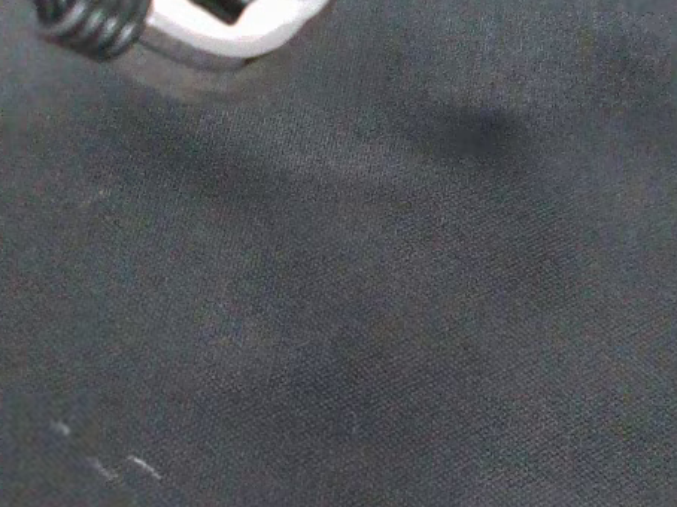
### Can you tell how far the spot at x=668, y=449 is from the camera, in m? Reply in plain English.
The depth is 0.154 m.

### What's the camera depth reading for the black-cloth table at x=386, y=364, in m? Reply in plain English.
0.158 m from the camera.

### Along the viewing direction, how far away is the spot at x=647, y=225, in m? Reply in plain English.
Around 0.172 m.

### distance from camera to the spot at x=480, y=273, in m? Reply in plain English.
I'd say 0.166 m.

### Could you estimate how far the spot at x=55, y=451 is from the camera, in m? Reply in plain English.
It's roughly 0.150 m from the lens.

